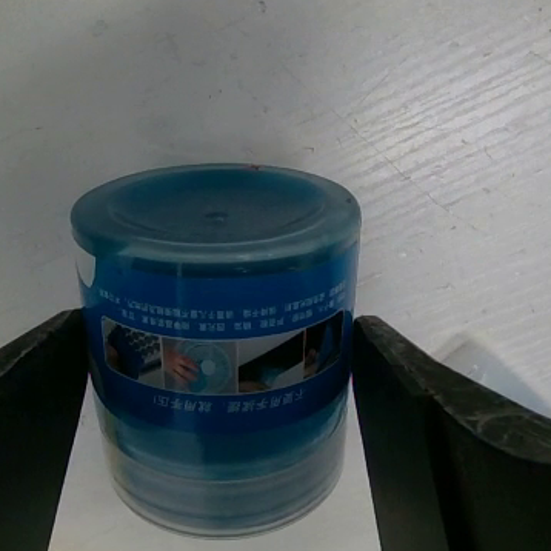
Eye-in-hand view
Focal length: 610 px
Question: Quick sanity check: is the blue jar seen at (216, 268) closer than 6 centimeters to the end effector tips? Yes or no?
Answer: Yes.

